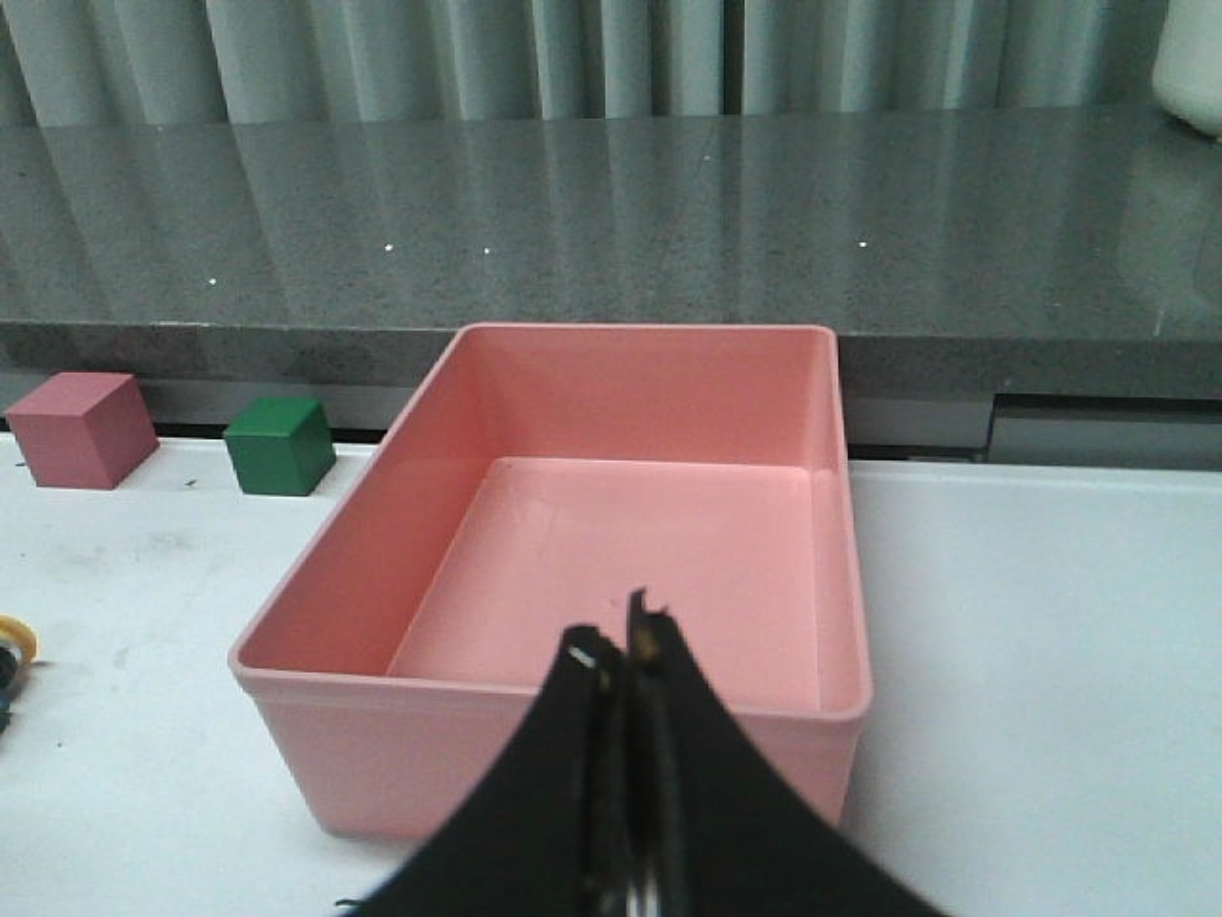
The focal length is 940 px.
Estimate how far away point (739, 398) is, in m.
0.61
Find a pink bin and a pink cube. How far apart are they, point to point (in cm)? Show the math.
Pink bin: at (566, 467), depth ≈ 64.6 cm
Pink cube: at (83, 428), depth ≈ 63.8 cm
Offset across the image ≈ 32.6 cm
Depth offset = 64.6 - 63.8 = 0.8 cm
Distance = √(offset across the image² + depth offset²) = √(32.6² + 0.8²) = 32.6 cm
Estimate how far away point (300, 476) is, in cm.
63.3
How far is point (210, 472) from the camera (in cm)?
67.6
